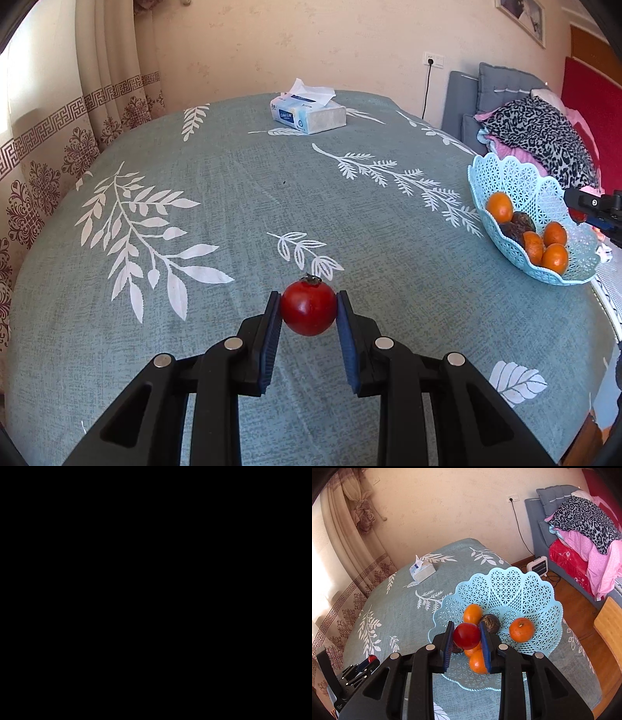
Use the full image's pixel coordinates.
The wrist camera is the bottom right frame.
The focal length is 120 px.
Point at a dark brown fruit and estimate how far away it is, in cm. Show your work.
Position in the image: (491, 623)
Endpoints: (484, 614), (498, 631)
Apparent size = sqrt((498 - 484)^2 + (631 - 614)^2) = 22 px
Actual size ≈ 3.7 cm
Depth = focal length * actual size / apparent size = 120 * 3.7 / 22 = 20.2 cm
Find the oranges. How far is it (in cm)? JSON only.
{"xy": [522, 629], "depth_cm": 14.8}
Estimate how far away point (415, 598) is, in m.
0.386
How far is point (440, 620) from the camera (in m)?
0.220
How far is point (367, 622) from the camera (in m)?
0.405
